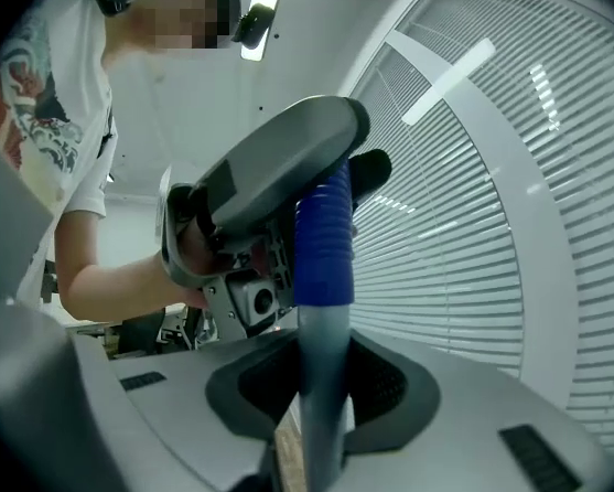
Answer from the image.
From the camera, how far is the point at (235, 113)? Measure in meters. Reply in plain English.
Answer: The depth is 2.14 m.
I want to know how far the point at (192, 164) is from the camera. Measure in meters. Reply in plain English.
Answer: Maybe 2.96 m.
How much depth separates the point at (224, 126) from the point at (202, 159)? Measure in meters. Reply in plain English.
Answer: Roughly 0.55 m.
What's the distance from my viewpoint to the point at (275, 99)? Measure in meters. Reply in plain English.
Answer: I'd say 2.05 m.
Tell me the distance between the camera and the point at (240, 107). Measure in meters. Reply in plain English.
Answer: Maybe 2.06 m.
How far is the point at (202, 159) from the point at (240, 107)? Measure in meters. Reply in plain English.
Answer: It's about 1.41 m.
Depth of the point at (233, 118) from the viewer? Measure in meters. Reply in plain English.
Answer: It's 2.23 m away.
